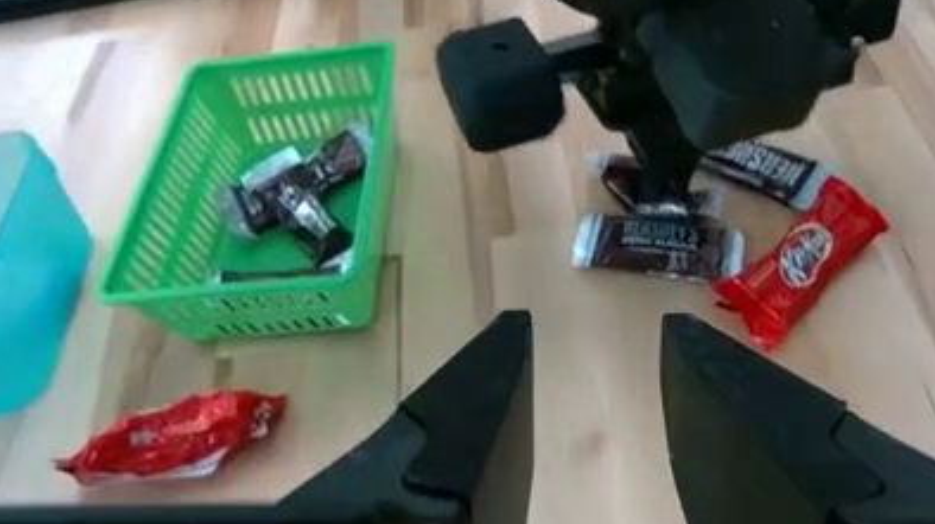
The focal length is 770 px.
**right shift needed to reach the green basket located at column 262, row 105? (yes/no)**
No.

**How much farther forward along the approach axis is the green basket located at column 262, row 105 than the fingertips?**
31.6 cm.

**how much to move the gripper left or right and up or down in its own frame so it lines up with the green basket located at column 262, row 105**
15.7 cm left and 3.4 cm down.

